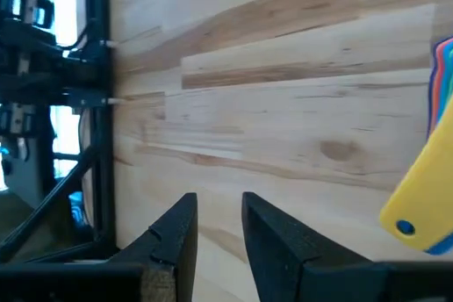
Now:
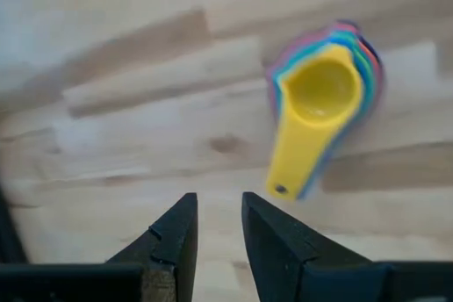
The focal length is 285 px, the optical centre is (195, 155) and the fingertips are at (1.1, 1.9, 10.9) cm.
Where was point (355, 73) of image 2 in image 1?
out of view
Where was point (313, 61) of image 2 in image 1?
out of view
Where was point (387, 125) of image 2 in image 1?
out of view
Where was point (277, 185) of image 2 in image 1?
[401, 220]
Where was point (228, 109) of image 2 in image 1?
[358, 105]
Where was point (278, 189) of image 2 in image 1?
[402, 226]
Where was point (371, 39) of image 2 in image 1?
out of view
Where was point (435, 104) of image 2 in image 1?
out of view
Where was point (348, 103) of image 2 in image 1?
out of view
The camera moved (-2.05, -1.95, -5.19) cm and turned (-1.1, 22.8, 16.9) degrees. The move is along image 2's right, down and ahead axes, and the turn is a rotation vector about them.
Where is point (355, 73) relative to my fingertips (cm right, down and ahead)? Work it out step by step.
Same point in image 1: out of view, so can't triangulate
Estimated depth: about 20.4 cm
Right of the camera: about 11.6 cm
Down from the camera: about -5.9 cm
Offset = (right, down, depth) - fingertips = (11.6, -5.9, 20.4) - (1.1, 1.9, 10.9) = (10.5, -7.8, 9.5) cm
Between the fingers? no
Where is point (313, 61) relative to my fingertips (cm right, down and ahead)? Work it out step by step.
Same point in image 1: out of view, so can't triangulate
Estimated depth: about 21.3 cm
Right of the camera = (x - centre x) * depth / focal length = (313 - 195) * 21.3 / 285 = 8.8 cm
Down from the camera = (y - centre y) * depth / focal length = (61 - 155) * 21.3 / 285 = -7.0 cm
Offset = (right, down, depth) - fingertips = (8.8, -7.0, 21.3) - (1.1, 1.9, 10.9) = (7.7, -8.9, 10.4) cm
Between the fingers? no
